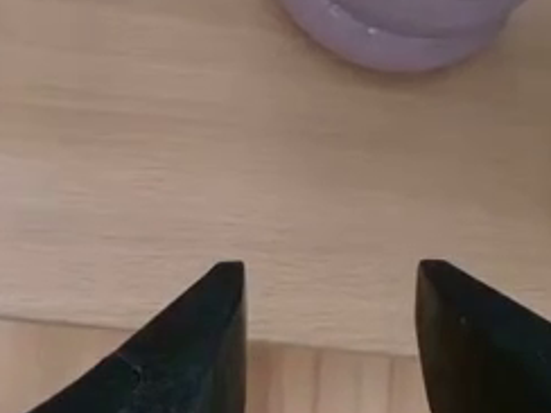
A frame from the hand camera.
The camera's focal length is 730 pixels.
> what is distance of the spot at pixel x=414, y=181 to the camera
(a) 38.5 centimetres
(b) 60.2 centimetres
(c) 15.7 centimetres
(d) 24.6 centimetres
d
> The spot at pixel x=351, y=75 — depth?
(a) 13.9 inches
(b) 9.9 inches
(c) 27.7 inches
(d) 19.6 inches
b
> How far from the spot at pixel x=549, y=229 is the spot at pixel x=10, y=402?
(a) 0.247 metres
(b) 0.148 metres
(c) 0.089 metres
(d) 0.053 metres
a
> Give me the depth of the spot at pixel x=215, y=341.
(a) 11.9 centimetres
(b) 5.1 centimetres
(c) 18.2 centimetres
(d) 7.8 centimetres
d
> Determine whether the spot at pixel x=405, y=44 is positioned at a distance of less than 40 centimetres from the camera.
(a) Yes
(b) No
a
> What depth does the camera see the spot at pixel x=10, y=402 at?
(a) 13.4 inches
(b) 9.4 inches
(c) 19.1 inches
a
